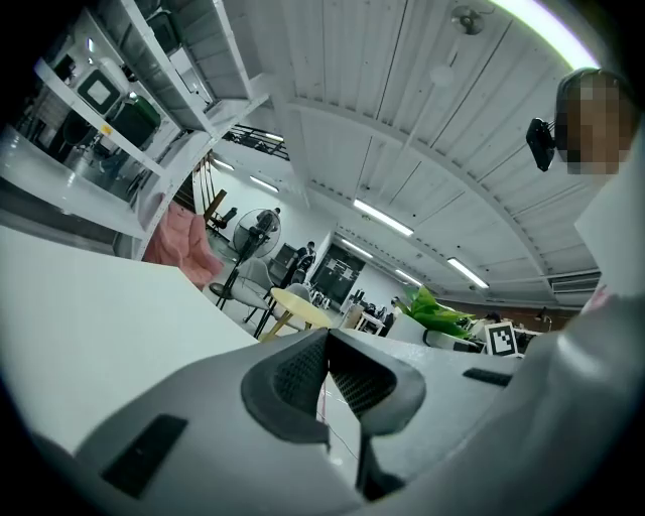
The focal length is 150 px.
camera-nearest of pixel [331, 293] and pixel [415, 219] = pixel [415, 219]
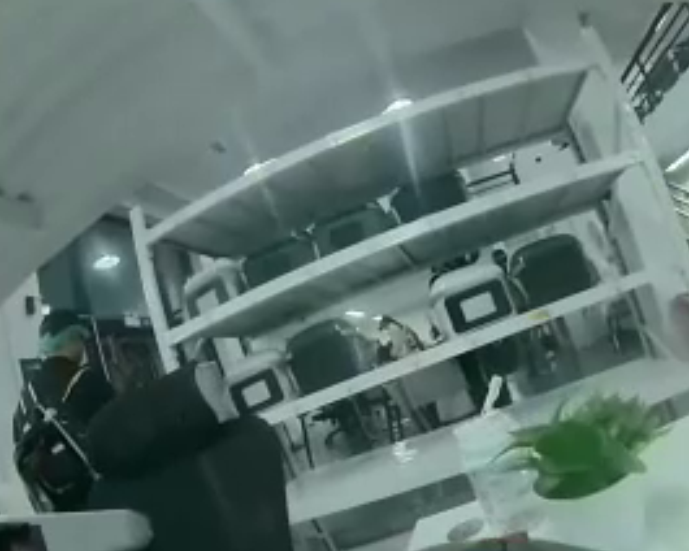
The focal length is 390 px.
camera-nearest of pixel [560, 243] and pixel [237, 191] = pixel [560, 243]
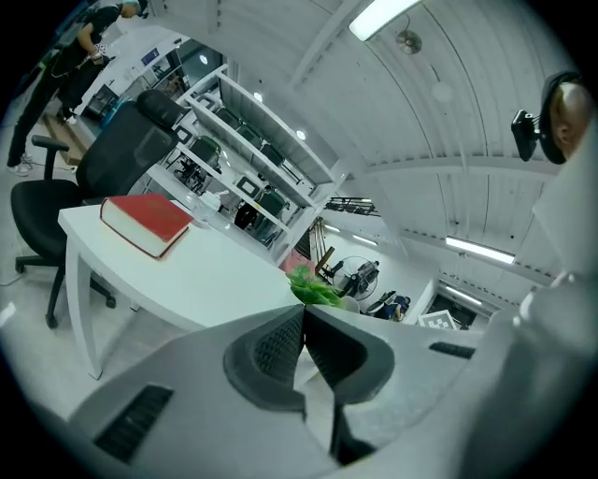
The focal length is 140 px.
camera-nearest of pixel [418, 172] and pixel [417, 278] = pixel [418, 172]
